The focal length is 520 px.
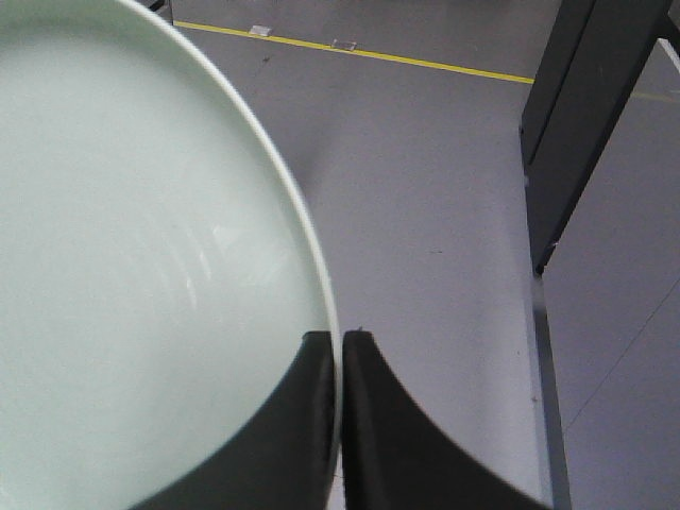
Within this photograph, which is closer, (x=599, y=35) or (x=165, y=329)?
(x=165, y=329)

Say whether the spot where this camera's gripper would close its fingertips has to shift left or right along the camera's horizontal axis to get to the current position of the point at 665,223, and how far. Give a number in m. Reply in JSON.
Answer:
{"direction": "right", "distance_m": 0.518}

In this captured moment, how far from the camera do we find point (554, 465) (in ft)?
3.682

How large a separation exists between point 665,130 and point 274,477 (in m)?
1.017

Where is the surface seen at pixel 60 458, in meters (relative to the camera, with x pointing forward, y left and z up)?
(0.157, 0.083, -0.066)

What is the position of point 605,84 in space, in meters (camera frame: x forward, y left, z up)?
(1.257, -0.637, 0.364)

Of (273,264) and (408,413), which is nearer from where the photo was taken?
(408,413)

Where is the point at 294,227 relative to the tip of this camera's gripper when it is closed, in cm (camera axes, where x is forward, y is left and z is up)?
(0.9, 1.1, 3.2)

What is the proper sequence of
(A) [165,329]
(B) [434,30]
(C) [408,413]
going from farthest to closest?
(B) [434,30]
(A) [165,329]
(C) [408,413]

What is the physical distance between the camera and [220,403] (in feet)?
0.467

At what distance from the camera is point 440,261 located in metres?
1.580

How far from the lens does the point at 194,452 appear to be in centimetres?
14.6

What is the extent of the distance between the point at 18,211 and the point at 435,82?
248.5cm

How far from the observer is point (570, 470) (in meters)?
1.018

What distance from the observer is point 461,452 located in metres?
0.071

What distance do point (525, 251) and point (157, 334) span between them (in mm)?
1626

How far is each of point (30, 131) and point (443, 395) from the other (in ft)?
3.983

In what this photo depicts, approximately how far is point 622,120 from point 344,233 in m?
0.825

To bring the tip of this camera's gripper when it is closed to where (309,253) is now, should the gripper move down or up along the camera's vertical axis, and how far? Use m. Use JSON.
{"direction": "up", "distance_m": 0.026}

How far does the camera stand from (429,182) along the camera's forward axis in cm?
187.6

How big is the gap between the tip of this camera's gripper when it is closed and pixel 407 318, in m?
1.312

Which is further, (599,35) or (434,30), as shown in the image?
(434,30)

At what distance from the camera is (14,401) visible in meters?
0.159

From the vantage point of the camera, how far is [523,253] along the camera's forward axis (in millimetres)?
1635

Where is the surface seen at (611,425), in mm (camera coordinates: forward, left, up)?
(890, -462, -319)

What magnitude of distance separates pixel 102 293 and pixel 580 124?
1454 mm

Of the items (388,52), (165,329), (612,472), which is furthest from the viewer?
(388,52)
